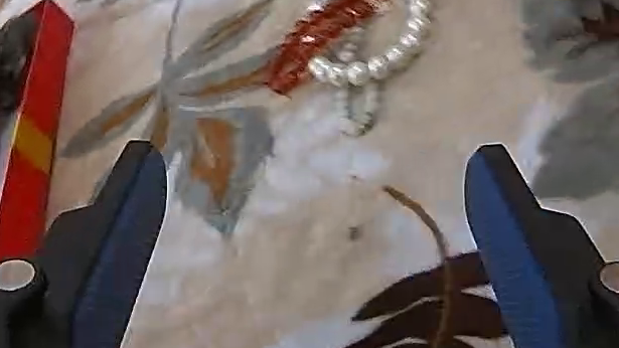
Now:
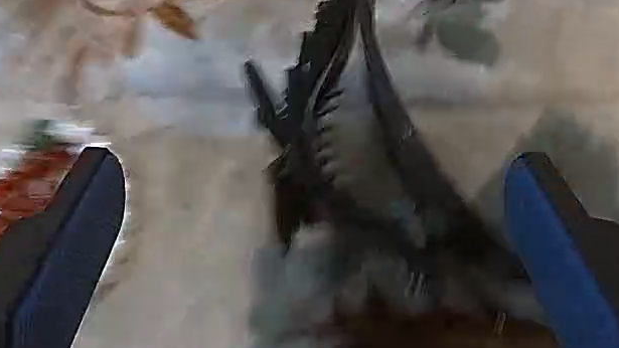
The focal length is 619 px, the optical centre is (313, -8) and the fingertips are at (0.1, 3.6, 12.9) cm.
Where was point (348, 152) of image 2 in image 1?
out of view
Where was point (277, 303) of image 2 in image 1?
[541, 25]
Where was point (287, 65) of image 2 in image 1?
out of view
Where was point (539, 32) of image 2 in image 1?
out of view
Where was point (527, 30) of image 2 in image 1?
out of view
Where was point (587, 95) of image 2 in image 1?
out of view
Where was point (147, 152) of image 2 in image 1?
out of view
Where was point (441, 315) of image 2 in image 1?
out of view
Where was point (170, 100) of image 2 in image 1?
out of view
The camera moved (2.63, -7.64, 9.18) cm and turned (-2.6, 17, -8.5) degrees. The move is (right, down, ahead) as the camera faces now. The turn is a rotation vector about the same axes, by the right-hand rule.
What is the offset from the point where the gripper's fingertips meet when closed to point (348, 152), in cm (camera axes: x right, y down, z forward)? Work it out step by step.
Same point in image 1: out of view, so can't triangulate
Depth ~ 18.3 cm
Right of the camera = (x - centre x) * depth / focal length = (348 - 313) * 18.3 / 619 = 1.0 cm
Down from the camera = (y - centre y) * depth / focal length = (152 - (-8)) * 18.3 / 619 = 4.7 cm
Offset = (right, down, depth) - fingertips = (1.0, 4.7, 18.3) - (0.1, 3.6, 12.9) = (0.9, 1.1, 5.4) cm
Is that point where the fingertips would close? no
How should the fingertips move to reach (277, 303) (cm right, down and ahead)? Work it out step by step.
Same point in image 1: (541, 25)
Lens distortion: too large to triangulate
Depth ~ 15.6 cm
Right of the camera ~ -1.0 cm
Down from the camera ~ 8.6 cm
Offset = (right, down, depth) - fingertips = (-1.0, 8.6, 15.6) - (0.1, 3.6, 12.9) = (-1.1, 5.0, 2.7) cm
Is that point where the fingertips would close? no
